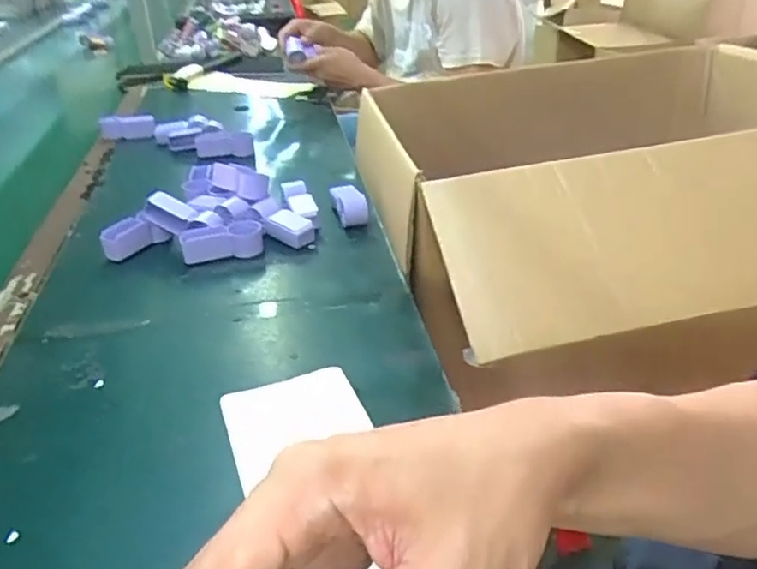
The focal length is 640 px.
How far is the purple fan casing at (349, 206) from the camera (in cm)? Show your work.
Endpoints: (344, 185), (356, 226)
Actual span: about 5.8 cm
Span in pixels = sqrt((356 - 344)^2 + (226 - 185)^2) = 43 px
Depth = focal length * actual span / span in pixels = 640 * 5.8 / 43 = 86.3 cm
